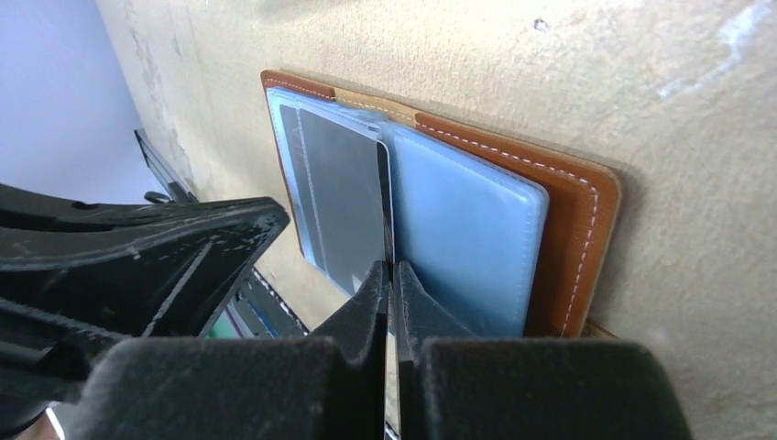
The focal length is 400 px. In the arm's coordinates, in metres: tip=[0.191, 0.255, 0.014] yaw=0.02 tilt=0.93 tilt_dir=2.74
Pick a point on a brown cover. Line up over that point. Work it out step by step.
Brown cover: pixel (581, 183)
Where the gripper would land: (407, 259)
Offset right in the image ~ 0.060 m
Offset up in the image ~ 0.057 m
Image right, in the arm's axes = (cos(yaw), sin(yaw)) = (cos(0.02), sin(0.02)) = (1.000, 0.020)
Image up, in the arm's axes = (-sin(yaw), cos(yaw)) = (-0.020, 1.000)
Move = offset right * image right + offset up * image up = 0.060 * (1.000, 0.020) + 0.057 * (-0.020, 1.000) = (0.059, 0.058) m
Goal = tip + move = (0.191, 0.255) + (0.059, 0.058) = (0.250, 0.313) m
Length of the move = sqrt(0.059**2 + 0.058**2) = 0.083 m
Lined up before moving (within 0.02 m)? 0.083 >= 0.02, so no
